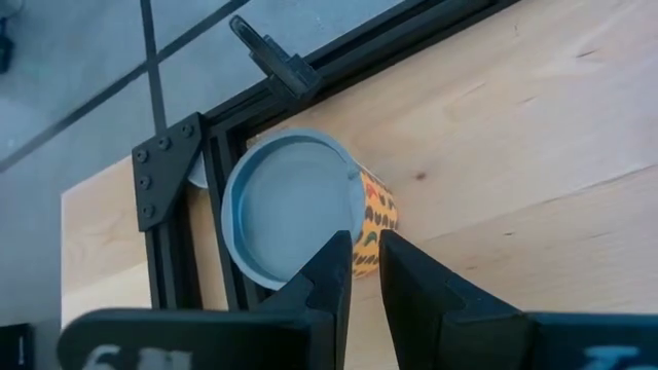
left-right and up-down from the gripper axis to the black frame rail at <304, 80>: 3 cm left; 5 cm up
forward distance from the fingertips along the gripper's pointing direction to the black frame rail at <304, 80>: 9 cm
